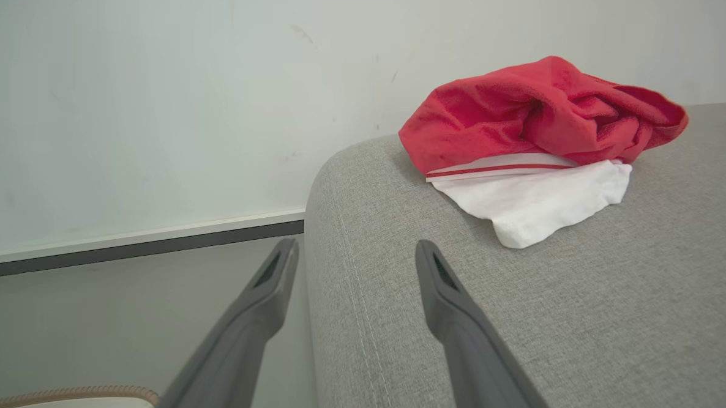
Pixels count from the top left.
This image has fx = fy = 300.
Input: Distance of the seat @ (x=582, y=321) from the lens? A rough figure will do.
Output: 0.15m
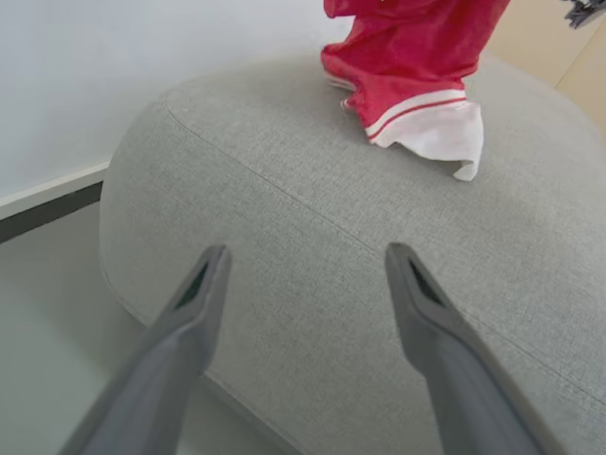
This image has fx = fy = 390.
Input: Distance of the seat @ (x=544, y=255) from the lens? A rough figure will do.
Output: 0.30m
